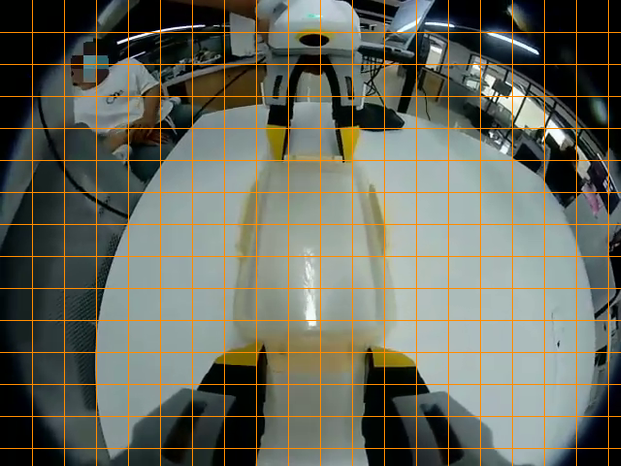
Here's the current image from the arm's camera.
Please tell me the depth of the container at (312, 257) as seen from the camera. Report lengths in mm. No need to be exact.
158
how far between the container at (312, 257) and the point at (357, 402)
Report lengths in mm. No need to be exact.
113
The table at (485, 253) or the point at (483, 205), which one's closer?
table at (485, 253)
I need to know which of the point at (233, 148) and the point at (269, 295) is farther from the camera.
point at (233, 148)
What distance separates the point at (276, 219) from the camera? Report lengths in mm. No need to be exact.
176
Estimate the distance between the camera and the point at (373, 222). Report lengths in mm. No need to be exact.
178
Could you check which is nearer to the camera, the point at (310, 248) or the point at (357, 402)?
point at (357, 402)
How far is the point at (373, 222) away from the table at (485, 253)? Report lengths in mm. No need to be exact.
143
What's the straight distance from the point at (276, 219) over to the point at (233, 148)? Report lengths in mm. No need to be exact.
150
